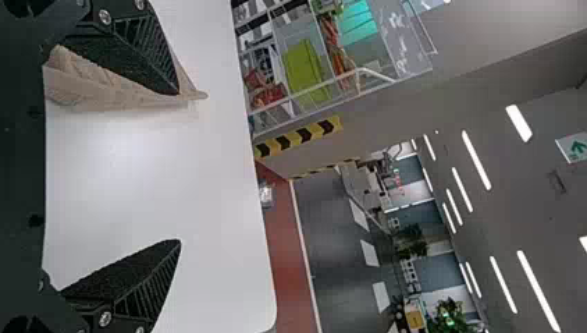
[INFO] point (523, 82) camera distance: 227 cm
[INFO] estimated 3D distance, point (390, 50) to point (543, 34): 107 cm
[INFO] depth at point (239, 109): 60 cm
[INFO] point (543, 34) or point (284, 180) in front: Point (543, 34)
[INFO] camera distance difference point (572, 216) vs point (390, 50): 139 cm
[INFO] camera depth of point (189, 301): 32 cm
